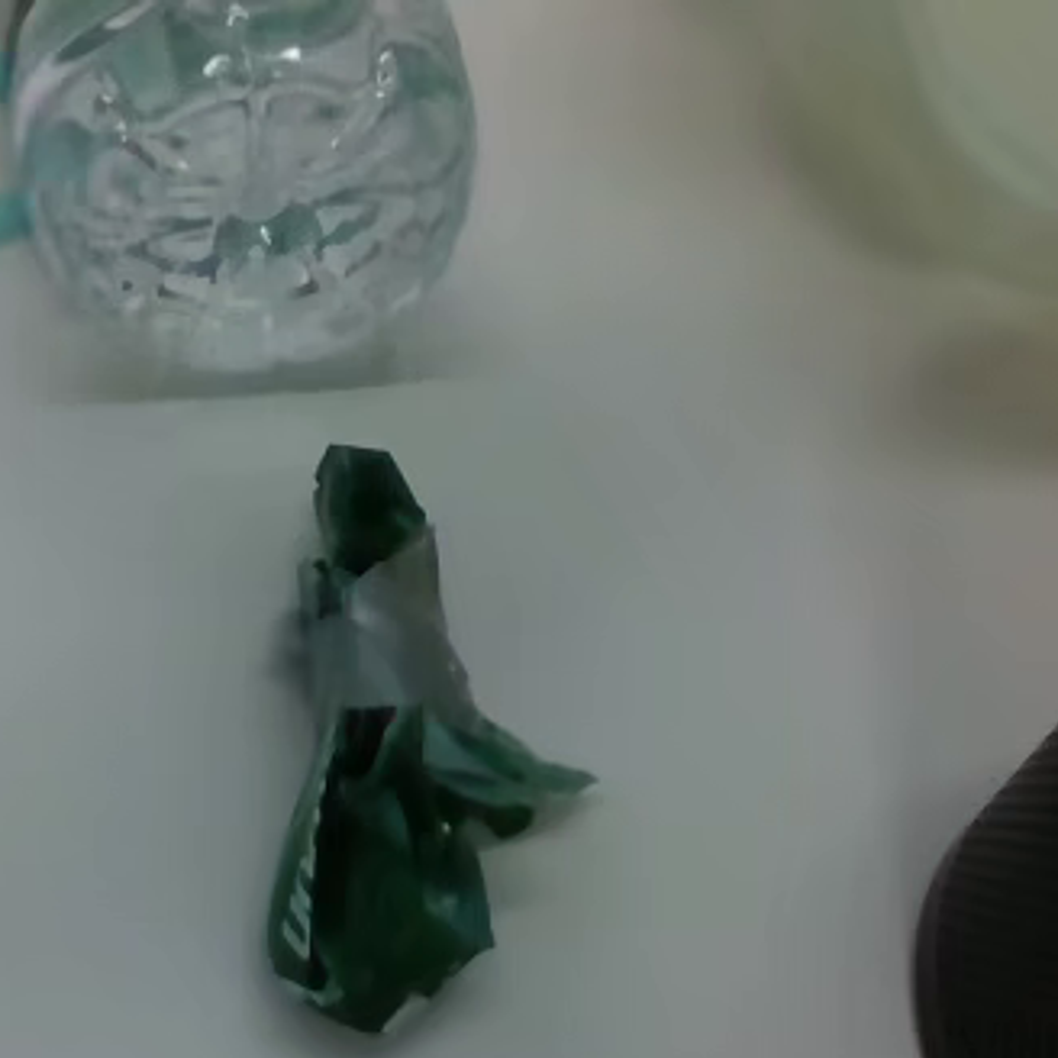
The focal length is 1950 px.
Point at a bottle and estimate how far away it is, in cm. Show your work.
Location: (249, 169)
Opposite edges: (24, 185), (469, 185)
Span in pixels = 469 - 24 = 445 px
Physical span ≈ 5.7 cm
Depth = focal length × physical span / span in pixels = 1950 × 5.7 / 445 = 25.0 cm
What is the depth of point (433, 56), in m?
0.244
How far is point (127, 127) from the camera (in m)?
0.238
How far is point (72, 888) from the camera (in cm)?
23.7
